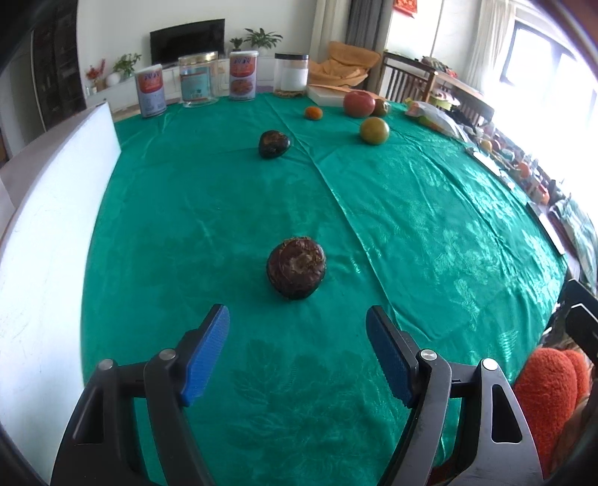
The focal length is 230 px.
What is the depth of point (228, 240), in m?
0.192
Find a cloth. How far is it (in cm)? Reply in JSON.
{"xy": [418, 231], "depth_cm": 22.3}
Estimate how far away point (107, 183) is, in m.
0.228
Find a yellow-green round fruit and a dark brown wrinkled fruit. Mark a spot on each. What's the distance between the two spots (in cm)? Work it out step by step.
Yellow-green round fruit: pixel (374, 130), depth: about 31.9 cm
Dark brown wrinkled fruit: pixel (295, 267), depth: about 15.6 cm
Difference in the image plane: about 23.5 cm
Depth difference = 31.9 - 15.6 = 16.3 cm
Straight-line distance = sqrt(difference in the image plane^2 + depth difference^2) = sqrt(23.5^2 + 16.3^2) = 28.6 cm
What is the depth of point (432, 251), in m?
0.208
